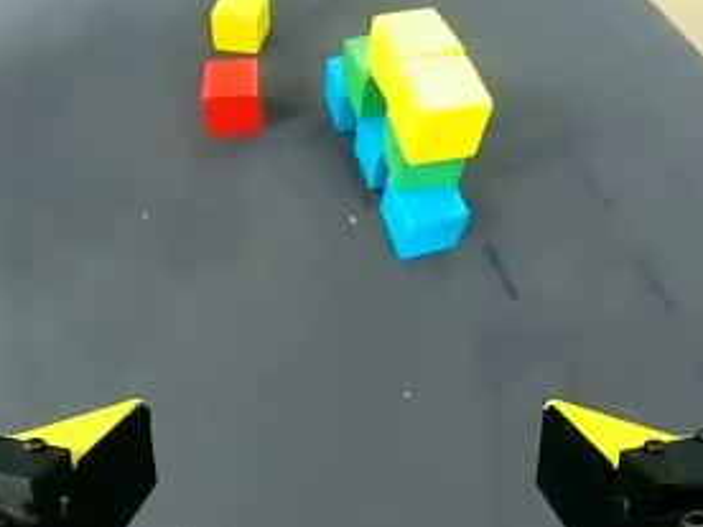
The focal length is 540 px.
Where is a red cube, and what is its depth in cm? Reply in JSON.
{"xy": [233, 92], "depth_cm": 26.8}
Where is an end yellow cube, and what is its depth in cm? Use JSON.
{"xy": [413, 34], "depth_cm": 21.3}
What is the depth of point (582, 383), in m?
0.227
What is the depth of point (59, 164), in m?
0.268
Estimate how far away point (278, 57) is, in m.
0.328
